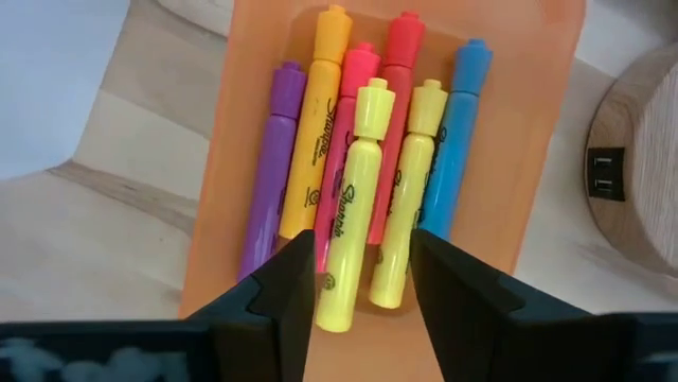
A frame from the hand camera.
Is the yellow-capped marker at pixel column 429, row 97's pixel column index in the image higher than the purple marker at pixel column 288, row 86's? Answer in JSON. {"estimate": "yes"}
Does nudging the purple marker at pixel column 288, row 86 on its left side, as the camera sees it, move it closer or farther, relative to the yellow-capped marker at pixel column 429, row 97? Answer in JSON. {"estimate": "closer"}
